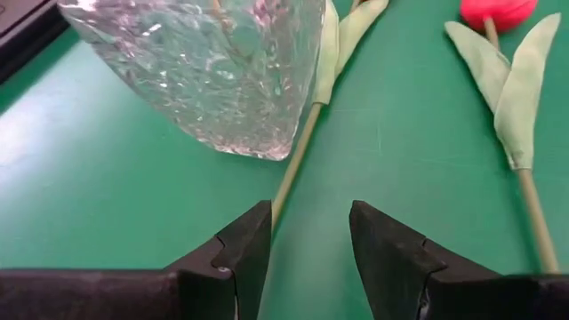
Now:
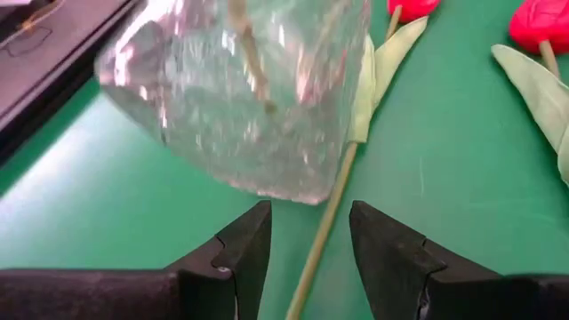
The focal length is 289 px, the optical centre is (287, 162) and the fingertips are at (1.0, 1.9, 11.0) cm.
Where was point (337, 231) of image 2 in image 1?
[301, 184]
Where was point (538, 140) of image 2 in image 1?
[479, 104]
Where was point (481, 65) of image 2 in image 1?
[435, 40]
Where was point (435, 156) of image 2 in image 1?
[392, 118]
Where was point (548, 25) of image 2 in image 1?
[492, 3]
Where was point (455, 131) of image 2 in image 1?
[410, 96]
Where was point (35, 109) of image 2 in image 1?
out of view
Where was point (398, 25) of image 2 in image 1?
[362, 1]
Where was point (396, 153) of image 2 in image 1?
[358, 115]
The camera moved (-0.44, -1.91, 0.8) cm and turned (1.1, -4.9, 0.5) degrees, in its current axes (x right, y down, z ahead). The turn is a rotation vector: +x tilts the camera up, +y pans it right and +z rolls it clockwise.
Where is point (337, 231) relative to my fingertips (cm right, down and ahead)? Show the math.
Same point in image 1: (301, 184)
Lens distortion: small
Without the rotation = (301, 184) rotated by (-1.1, 4.9, -0.5) degrees = (326, 190)
Disparity in y = 190 - 231 = -41 px
Pixels from centre = 190 - 162 = 28 px
Depth = (focal length * move down - pixels from centre * move ahead) / disparity = (289 * (-1.91) - 28 * 0.8) / (-41) = (-551.99 - 22.4) / (-41) = -574.39 / (-41) = 14.0 cm
Right of the camera = (x - centre x) * depth / focal length = (337 - 287) * 14.0 / 289 = 2.4 cm
Down from the camera = (y - centre y) * depth / focal length = (231 - 162) * 14.0 / 289 = 3.3 cm
From the fingertips = (right, down, depth) - fingertips = (2.4, 3.3, 14.0) - (1.0, 1.9, 11.0) = (1.4, 1.4, 3.0) cm
Would the fingertips close on that exact spot? no
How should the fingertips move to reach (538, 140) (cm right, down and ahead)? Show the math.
Same point in image 1: (479, 104)
Lens distortion: small
Without the rotation = (479, 104) rotated by (-1.1, 4.9, -0.5) degrees = (515, 104)
Disparity in y = 104 - 140 = -36 px
Pixels from centre = 104 - 162 = -58 px
Depth = (focal length * move down - pixels from centre * move ahead) / disparity = (289 * (-1.91) - (-58) * 0.8) / (-36) = (-551.99 - (-46.4)) / (-36) = -505.59 / (-36) = 14.0 cm
Right of the camera: about 12.3 cm
Down from the camera: about -1.1 cm
From the fingertips = (right, down, depth) - fingertips = (12.3, -1.1, 14.0) - (1.0, 1.9, 11.0) = (11.3, -3.0, 3.0) cm
Would the fingertips close on that exact spot? no
